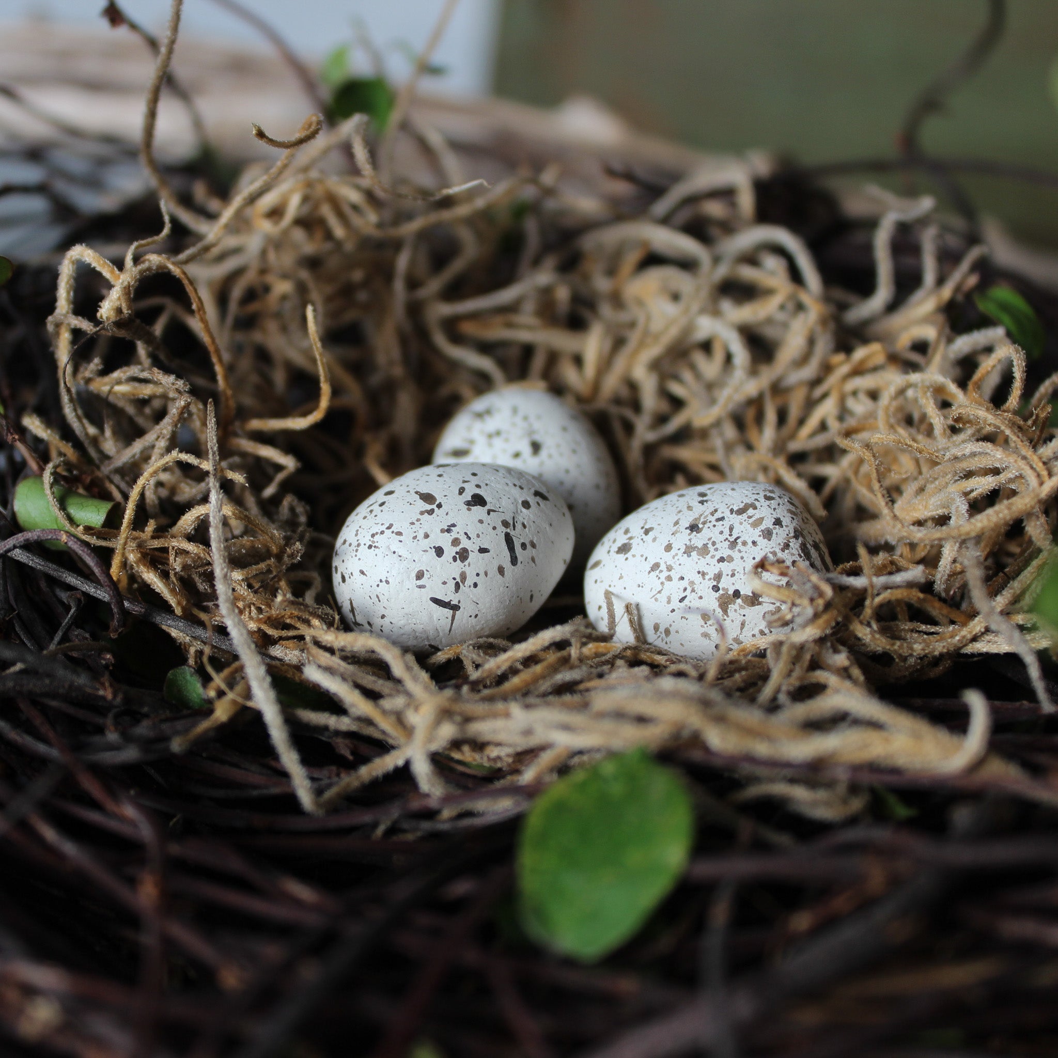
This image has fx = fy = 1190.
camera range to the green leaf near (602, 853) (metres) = 0.097
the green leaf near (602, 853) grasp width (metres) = 0.017
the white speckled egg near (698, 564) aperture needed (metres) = 0.018
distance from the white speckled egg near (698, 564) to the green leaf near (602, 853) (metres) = 0.043
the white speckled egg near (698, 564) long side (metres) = 0.027
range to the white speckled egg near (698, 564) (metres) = 0.131
